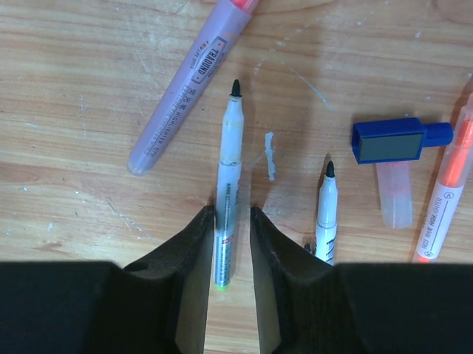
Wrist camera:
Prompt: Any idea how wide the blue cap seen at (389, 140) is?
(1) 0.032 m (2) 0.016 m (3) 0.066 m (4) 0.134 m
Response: (2) 0.016 m

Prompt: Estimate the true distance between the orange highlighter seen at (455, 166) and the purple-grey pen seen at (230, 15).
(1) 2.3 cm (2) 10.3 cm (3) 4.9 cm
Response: (2) 10.3 cm

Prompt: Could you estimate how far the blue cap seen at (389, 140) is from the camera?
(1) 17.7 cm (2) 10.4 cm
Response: (2) 10.4 cm

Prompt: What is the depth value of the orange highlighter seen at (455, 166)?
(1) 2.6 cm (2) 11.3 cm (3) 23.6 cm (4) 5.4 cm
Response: (2) 11.3 cm

